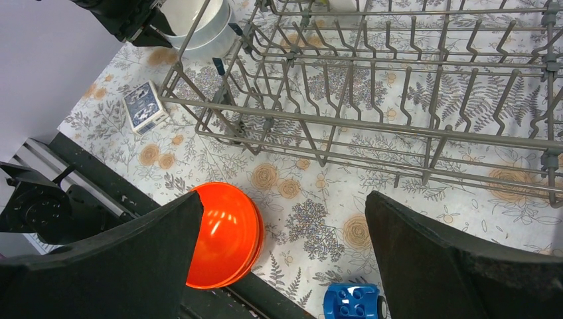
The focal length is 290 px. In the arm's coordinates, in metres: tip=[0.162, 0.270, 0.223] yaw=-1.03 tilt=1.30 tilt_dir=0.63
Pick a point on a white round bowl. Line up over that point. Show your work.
White round bowl: pixel (214, 49)
Going straight down, the gripper lands at: (340, 249)
Offset right in the image ≈ -0.171 m
Offset up in the image ≈ 0.310 m
Image right, in the arm's axes = (cos(yaw), sin(yaw)) = (cos(-1.03), sin(-1.03)) = (0.515, -0.857)
Image up, in the arm's axes = (-sin(yaw), cos(yaw)) = (0.857, 0.515)
Move = offset right × image right + offset up × image up = -0.171 × (0.515, -0.857) + 0.310 × (0.857, 0.515) = (0.178, 0.306) m
New position = tip + move = (0.162, 0.270) + (0.178, 0.306) = (0.340, 0.576) m
Length of the move = √(0.178² + 0.306²) = 0.354 m
Lined up to begin with (within 0.02 m)? 0.354 ≥ 0.02, so no
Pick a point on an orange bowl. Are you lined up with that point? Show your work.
Orange bowl: pixel (228, 238)
Going straight down, the gripper lands at: (340, 249)
Offset right in the image ≈ -0.120 m
Offset up in the image ≈ 0.009 m
Image right, in the arm's axes = (cos(yaw), sin(yaw)) = (cos(-1.03), sin(-1.03)) = (0.515, -0.857)
Image up, in the arm's axes = (-sin(yaw), cos(yaw)) = (0.857, 0.515)
Move = offset right × image right + offset up × image up = -0.120 × (0.515, -0.857) + 0.009 × (0.857, 0.515) = (-0.054, 0.107) m
New position = tip + move = (0.162, 0.270) + (-0.054, 0.107) = (0.108, 0.377) m
Length of the move = √((-0.054)² + 0.107²) = 0.120 m
Lined up (within 0.02 m)? 0.120 ≥ 0.02, so no
